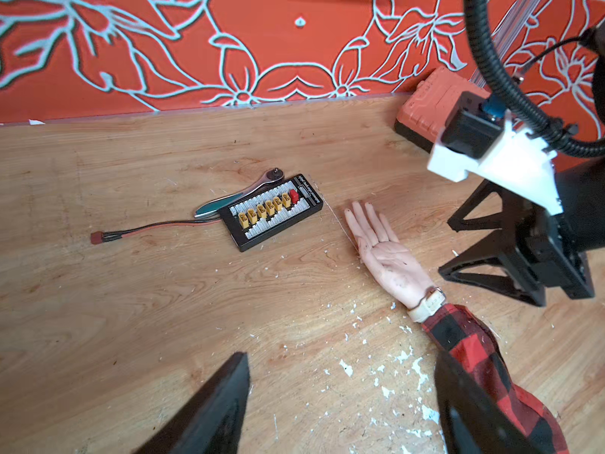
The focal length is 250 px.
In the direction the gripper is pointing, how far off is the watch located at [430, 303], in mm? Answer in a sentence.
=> The along-axis distance from the fingertips to the watch located at [430, 303] works out to 186 mm.
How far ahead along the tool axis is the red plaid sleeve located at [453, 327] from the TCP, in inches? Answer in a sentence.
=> The fingertips would draw level with the red plaid sleeve located at [453, 327] after a forward move of 6.4 in.
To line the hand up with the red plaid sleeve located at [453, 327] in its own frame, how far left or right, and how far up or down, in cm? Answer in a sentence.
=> The sideways and vertical offset from the gripper's axis to the red plaid sleeve located at [453, 327] is 14.0 cm right and 16.5 cm down.
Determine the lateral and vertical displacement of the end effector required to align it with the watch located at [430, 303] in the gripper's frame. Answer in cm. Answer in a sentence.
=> The in-plane displacement from the gripper axis to the watch located at [430, 303] amounts to 11.7 cm right and 15.1 cm down.
